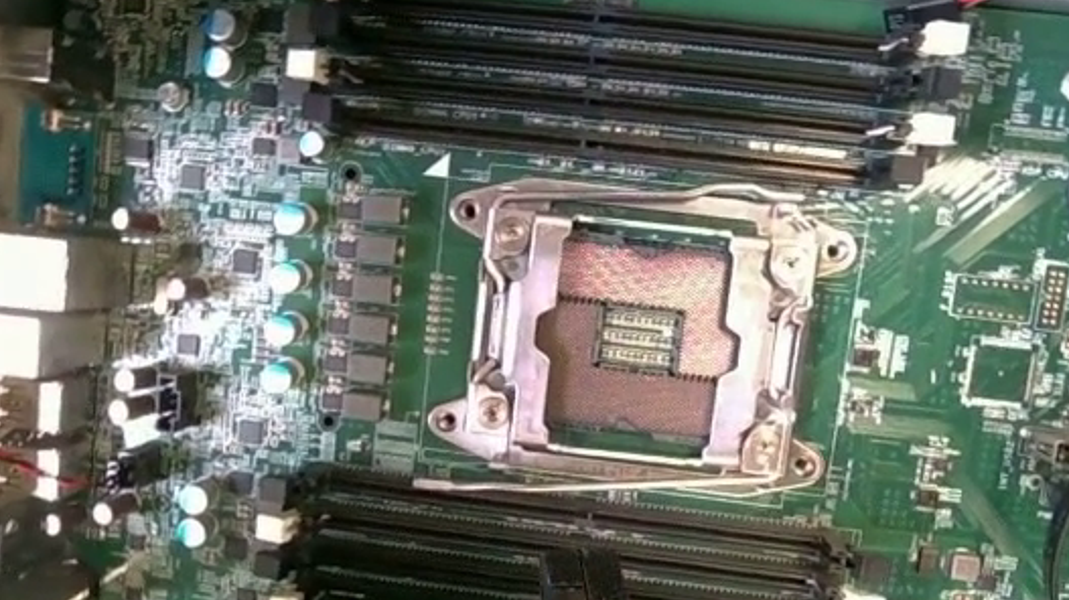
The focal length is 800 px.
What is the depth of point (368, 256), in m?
0.205
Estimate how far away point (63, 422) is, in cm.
20.8
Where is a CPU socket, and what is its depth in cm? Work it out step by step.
Position in the image: (644, 337)
Edge pixels: (476, 313), (801, 349)
Span in pixels = sqrt((801 - 476)**2 + (349 - 313)**2) = 327 px
Real span ~ 8.2 cm
Depth = focal length * real span / span in pixels = 800 * 8.2 / 327 = 20.1 cm
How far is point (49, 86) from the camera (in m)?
0.197
